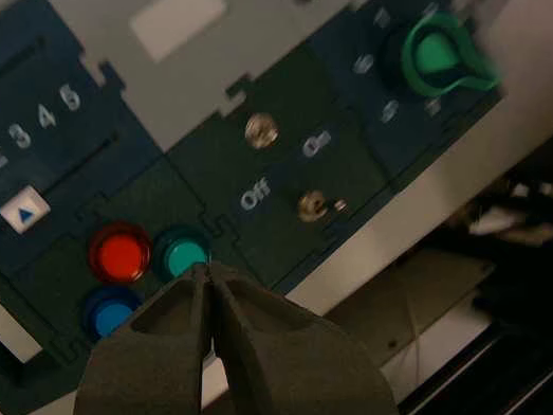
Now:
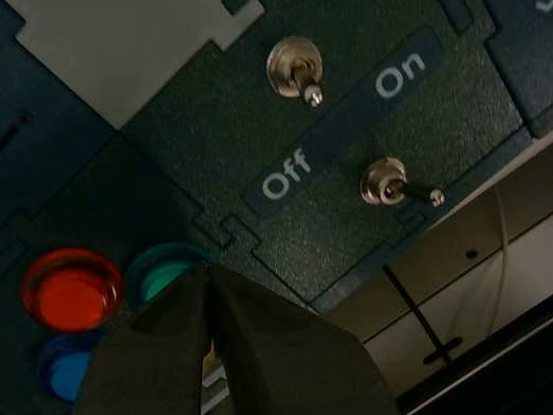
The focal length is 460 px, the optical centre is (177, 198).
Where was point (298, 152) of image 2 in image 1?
[263, 180]
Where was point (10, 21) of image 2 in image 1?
[118, 86]
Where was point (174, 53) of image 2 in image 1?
[199, 114]
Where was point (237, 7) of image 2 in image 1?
[233, 95]
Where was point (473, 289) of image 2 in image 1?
[396, 371]
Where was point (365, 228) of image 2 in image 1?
[302, 237]
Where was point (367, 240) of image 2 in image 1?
[304, 247]
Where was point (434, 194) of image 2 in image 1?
[338, 203]
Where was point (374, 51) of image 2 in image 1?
[302, 127]
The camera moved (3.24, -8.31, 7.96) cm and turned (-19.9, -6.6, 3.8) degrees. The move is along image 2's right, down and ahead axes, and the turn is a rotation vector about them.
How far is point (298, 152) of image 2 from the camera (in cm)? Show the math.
Match in image 1: (263, 180)
Lens distortion: small
Without the rotation = (263, 180) rotated by (19.9, 6.6, -3.8) degrees = (322, -1)
Disparity in y = -1 - 152 = -153 px
Pixels from centre = -1 - 198 = -199 px
Depth = (focal length * move down - pixels from centre * move ahead) / disparity = (460 * (-8.31) - (-199) * 7.96) / (-153) = (-3822.6 - (-1584.04)) / (-153) = -2238.56 / (-153) = 14.6 cm
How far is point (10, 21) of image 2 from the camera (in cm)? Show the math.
Match in image 1: (118, 86)
Lens distortion: small
Without the rotation = (118, 86) rotated by (19.9, 6.6, -3.8) degrees = (152, -102)
Disparity in x = 152 - 10 = 142 px
Pixels from centre = 152 - 177 = -25 px
Depth = (focal length * move right - pixels from centre * move ahead) / disparity = (460 * 3.24 - (-25) * 7.96) / 142 = (1490.4 - (-199)) / 142 = 1689.4 / 142 = 11.9 cm
